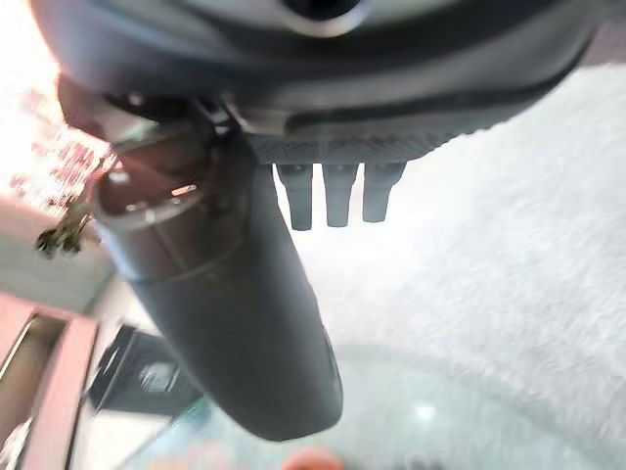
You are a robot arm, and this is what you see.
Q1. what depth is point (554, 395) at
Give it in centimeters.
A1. about 36.8 cm

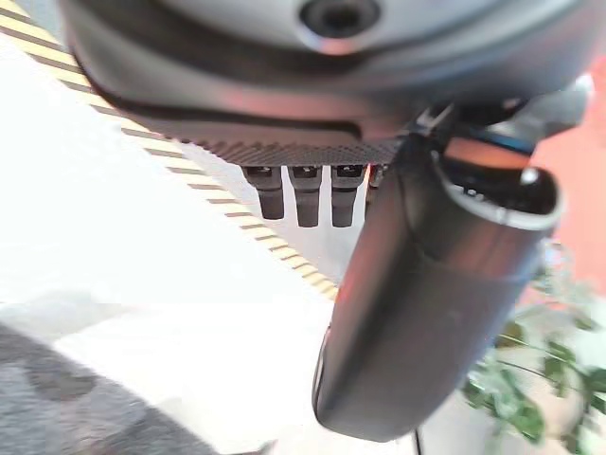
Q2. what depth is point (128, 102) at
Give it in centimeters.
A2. about 5.9 cm

